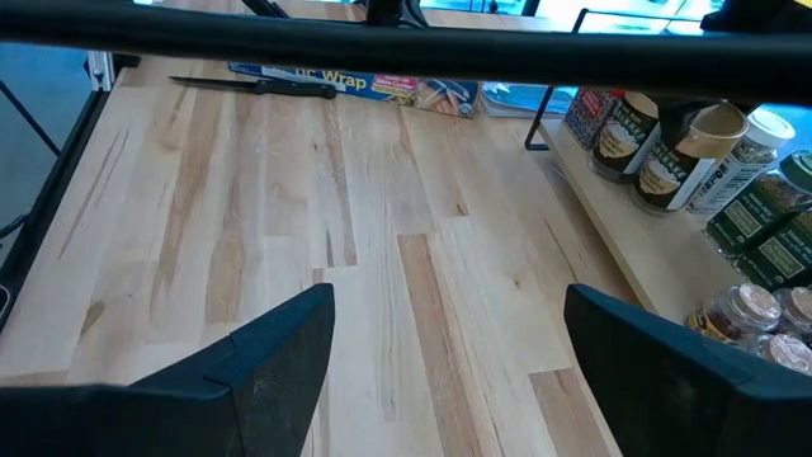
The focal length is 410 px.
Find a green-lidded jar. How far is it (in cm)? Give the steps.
Pixel: (777, 196)
Endpoints: (750, 183), (781, 223)
Apparent size = √((781 - 750)² + (223 - 183)²) = 51 px
Physical size ≈ 4.4 cm
Distance from the camera = focal length × physical size / apparent size = 410 × 4.4 / 51 = 35.4 cm
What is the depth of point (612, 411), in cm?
8.5
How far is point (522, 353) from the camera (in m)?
0.364
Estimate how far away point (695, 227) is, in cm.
43.8
